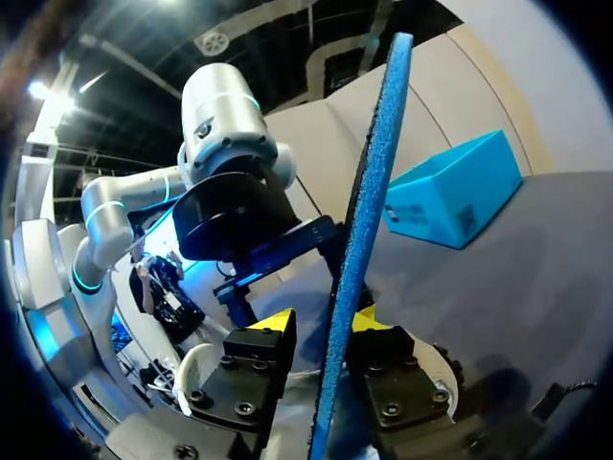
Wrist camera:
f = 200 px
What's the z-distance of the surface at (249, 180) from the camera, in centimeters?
11.2 centimeters

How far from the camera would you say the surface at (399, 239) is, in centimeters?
53.7 centimeters

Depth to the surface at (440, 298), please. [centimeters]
23.9 centimeters

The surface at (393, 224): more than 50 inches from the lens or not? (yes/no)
no

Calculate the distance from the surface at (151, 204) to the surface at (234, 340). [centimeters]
56.6 centimeters

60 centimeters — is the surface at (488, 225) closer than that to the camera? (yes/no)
yes

